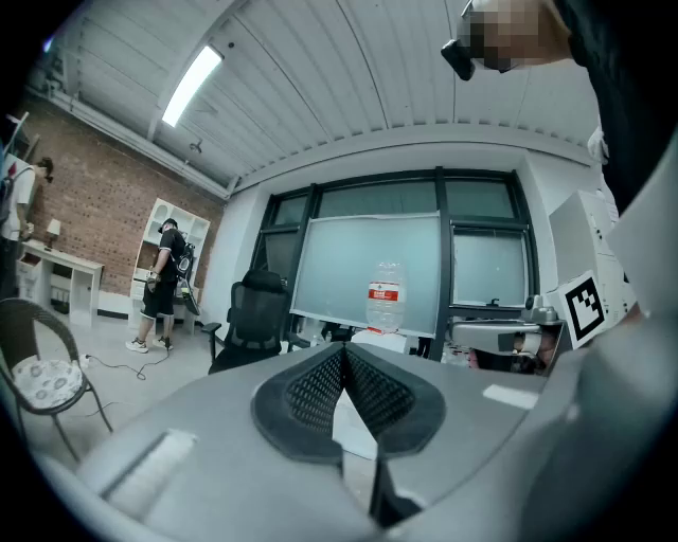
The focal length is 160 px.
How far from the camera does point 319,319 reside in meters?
1.665

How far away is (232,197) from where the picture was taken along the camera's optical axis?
2.460 metres

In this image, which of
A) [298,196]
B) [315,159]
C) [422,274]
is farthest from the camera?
[298,196]

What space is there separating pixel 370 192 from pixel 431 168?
2.470 ft

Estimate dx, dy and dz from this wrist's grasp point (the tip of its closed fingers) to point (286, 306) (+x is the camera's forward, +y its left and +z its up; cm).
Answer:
(121.0, 48.1, -28.0)

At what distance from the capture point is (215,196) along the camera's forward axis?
2273mm

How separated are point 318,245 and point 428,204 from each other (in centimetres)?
130.7

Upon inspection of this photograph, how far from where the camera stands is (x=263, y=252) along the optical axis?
222.1 centimetres

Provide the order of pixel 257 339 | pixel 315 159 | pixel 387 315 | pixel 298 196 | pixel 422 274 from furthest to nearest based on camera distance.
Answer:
pixel 298 196 → pixel 315 159 → pixel 422 274 → pixel 257 339 → pixel 387 315

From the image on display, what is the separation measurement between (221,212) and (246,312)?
2.357 meters

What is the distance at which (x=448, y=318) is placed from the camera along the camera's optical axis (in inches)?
44.70

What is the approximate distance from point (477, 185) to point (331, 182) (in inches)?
68.97

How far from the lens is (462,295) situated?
1.171m

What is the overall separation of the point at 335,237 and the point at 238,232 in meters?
1.472

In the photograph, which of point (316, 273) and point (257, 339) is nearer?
point (257, 339)

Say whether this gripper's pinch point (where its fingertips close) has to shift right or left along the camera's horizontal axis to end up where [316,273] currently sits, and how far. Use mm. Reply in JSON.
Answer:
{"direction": "left", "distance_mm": 293}

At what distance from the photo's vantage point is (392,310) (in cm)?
82.7

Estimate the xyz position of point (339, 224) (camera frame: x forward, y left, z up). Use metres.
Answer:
(1.803, 0.020, 0.499)

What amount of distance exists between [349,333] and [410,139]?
2.060m

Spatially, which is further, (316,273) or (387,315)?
(316,273)

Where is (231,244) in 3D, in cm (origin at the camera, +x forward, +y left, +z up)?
(209.9, 163.7, 36.0)

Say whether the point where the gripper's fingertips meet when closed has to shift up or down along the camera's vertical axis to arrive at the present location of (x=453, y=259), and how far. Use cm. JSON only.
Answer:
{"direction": "up", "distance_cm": 12.4}

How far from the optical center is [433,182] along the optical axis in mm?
1513

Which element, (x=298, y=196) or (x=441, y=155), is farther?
(x=298, y=196)

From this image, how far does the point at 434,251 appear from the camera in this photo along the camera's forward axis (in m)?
1.355

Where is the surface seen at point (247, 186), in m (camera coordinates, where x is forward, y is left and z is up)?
(2.224, 1.531, 1.328)

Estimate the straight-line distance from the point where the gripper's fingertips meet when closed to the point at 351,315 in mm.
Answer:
1503
